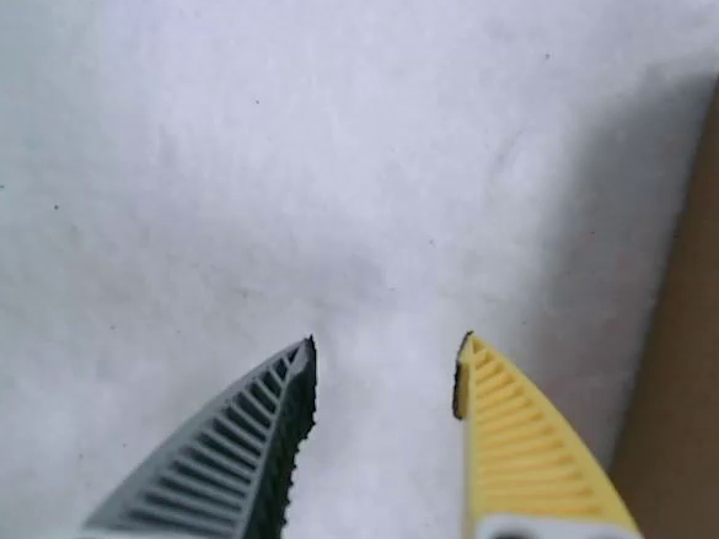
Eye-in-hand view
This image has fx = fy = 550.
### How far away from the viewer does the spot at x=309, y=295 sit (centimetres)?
15.4 cm

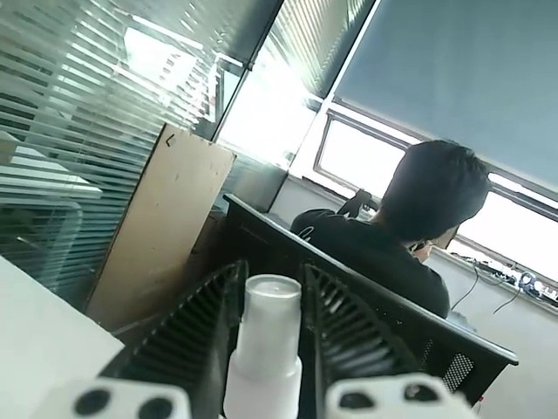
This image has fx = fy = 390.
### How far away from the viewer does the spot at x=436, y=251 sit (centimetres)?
209.9 cm

